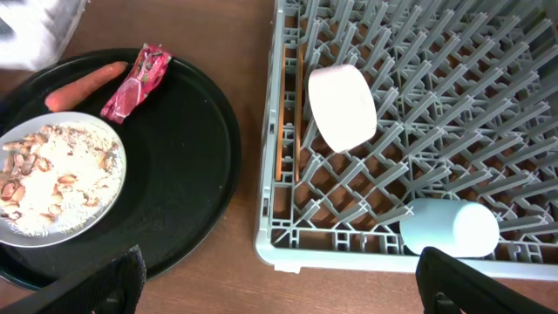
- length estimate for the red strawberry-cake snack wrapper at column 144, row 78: 13.6 cm
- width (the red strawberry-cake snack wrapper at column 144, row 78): 4.0 cm
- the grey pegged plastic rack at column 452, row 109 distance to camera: 42.6 cm
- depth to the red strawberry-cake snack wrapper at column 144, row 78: 43.6 cm
